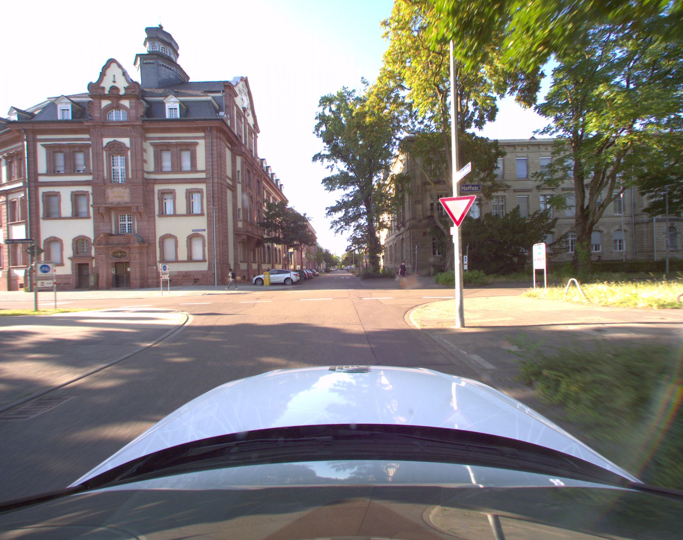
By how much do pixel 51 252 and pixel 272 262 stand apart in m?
23.6

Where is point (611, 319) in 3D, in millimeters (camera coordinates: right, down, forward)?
(6250, 1175, 6015)

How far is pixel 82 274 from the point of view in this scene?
2432 cm

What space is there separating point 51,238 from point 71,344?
2867 centimetres

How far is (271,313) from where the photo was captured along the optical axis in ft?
29.2

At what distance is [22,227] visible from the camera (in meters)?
25.1

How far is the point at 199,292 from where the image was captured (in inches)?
770

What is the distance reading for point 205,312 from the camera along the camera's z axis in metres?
9.72

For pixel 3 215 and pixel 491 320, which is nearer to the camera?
pixel 491 320

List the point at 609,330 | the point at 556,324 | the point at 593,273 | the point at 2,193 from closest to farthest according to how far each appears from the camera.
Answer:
the point at 609,330, the point at 556,324, the point at 593,273, the point at 2,193

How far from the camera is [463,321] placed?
679 centimetres

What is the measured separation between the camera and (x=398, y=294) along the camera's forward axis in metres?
14.1

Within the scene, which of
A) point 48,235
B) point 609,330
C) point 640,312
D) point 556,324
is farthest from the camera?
point 48,235

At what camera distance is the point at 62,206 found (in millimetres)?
23935

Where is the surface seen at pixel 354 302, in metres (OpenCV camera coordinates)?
(0.33, 1.45, 10.93)

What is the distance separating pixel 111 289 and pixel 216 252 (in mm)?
9798

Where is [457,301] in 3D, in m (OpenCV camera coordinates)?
(4.83, 1.41, 11.16)

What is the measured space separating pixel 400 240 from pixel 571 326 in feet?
105

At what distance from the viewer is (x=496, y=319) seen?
22.8 ft

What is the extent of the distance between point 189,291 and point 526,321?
21.6m

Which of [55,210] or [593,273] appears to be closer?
[593,273]

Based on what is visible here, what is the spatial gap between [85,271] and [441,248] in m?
34.5

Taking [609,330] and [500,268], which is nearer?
[609,330]
